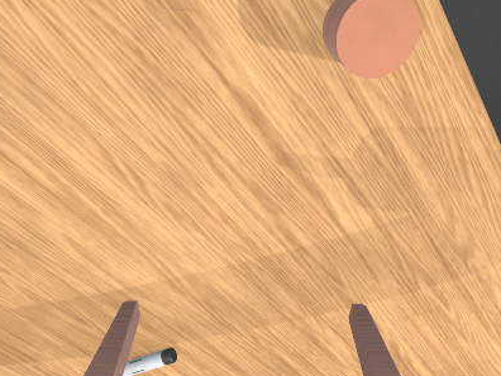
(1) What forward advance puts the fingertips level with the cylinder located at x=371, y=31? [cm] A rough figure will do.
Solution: 11 centimetres
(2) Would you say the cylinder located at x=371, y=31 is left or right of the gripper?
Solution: right
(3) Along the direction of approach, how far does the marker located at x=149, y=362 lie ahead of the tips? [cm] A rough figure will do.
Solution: 12 centimetres
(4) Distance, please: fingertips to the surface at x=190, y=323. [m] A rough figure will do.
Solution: 0.22 metres
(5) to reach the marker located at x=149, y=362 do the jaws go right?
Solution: nope
